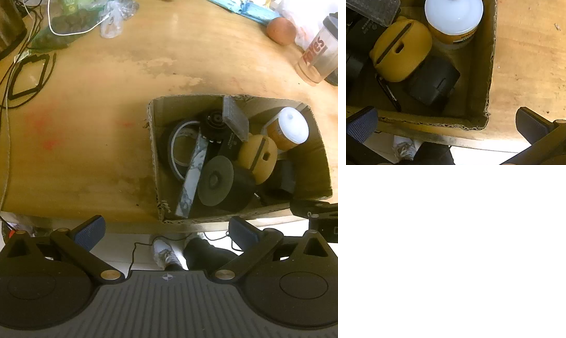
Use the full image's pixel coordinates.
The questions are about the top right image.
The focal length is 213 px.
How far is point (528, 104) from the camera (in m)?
0.24
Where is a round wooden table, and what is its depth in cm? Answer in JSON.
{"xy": [549, 35], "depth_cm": 25.7}
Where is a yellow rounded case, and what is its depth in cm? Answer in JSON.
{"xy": [400, 50], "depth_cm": 21.2}
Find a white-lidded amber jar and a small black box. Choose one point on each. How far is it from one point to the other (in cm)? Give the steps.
White-lidded amber jar: at (453, 11), depth ≈ 19.2 cm
Small black box: at (433, 81), depth ≈ 19.9 cm
Difference in the image plane ≈ 6.8 cm
Depth difference = 19.9 − 19.2 = 0.7 cm
Total distance = √(difference in the image plane² + depth difference²) = √(6.8² + 0.7²) = 6.8 cm
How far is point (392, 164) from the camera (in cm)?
5.9
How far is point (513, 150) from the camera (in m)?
0.23
